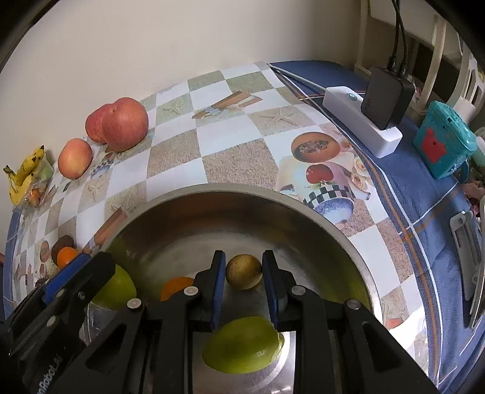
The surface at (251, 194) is 2.6 centimeters above the work surface.
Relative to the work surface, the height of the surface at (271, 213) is 1.9 centimeters.
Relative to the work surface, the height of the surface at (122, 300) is 2.9 centimeters.
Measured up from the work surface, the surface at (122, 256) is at 1.7 centimeters.
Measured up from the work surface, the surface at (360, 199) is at 0.0 centimeters.
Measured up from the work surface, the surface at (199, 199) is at 2.2 centimeters.
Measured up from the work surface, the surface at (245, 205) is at 1.9 centimeters.
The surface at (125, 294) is 2.9 centimeters above the work surface.
